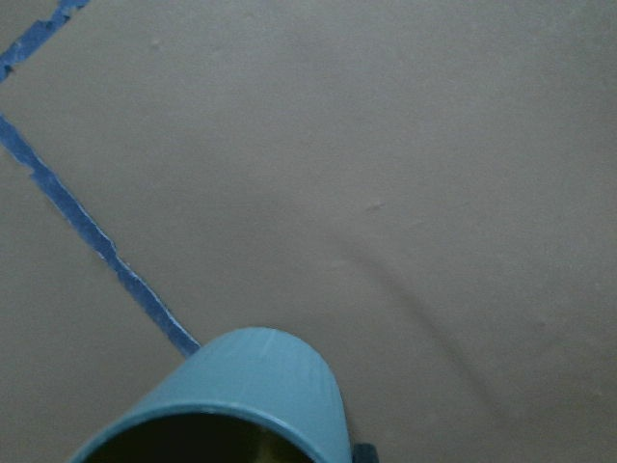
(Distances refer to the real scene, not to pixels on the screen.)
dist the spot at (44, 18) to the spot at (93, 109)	4.9 centimetres.
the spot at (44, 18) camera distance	20.8 centimetres.
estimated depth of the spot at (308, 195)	20.7 centimetres.
